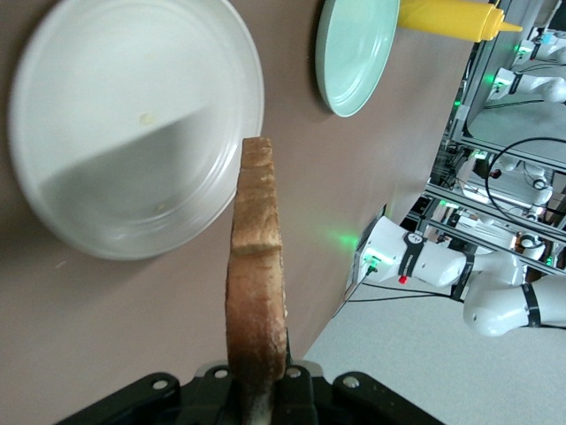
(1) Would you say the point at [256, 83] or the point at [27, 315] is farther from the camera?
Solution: point at [256, 83]
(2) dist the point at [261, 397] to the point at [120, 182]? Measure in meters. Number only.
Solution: 0.194
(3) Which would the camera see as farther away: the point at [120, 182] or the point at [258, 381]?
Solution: point at [120, 182]
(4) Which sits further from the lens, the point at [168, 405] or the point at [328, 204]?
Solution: point at [328, 204]
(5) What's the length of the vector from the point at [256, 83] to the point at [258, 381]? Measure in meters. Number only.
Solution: 0.264
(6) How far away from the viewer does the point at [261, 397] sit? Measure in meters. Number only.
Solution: 0.108
